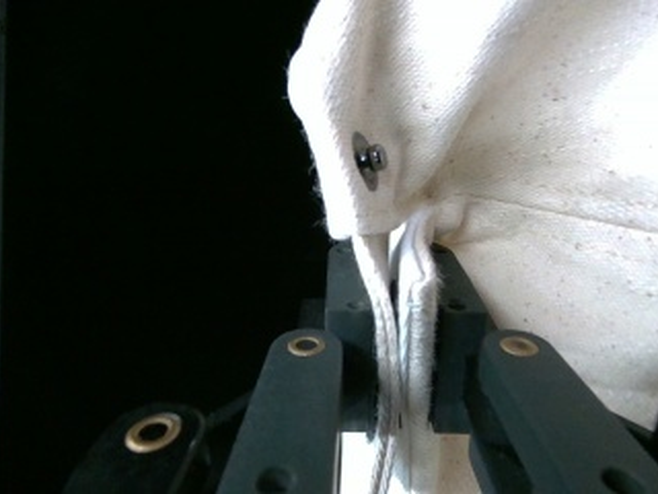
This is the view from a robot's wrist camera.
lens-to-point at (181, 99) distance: 0.926 m
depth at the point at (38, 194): 0.858 m
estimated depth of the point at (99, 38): 0.863 m
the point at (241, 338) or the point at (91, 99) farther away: the point at (241, 338)
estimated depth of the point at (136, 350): 1.000 m
